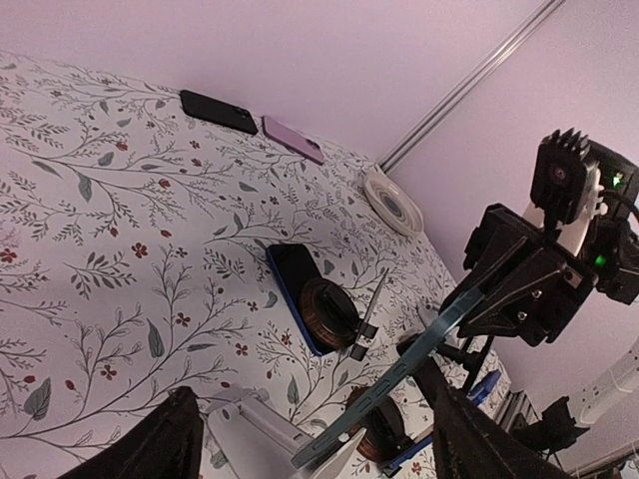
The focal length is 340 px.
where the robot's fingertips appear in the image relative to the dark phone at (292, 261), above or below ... below
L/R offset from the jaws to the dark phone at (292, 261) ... 3.2 centimetres to the left
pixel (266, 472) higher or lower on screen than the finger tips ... lower
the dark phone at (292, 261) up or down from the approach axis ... down
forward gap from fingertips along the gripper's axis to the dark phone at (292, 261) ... 30.2 centimetres
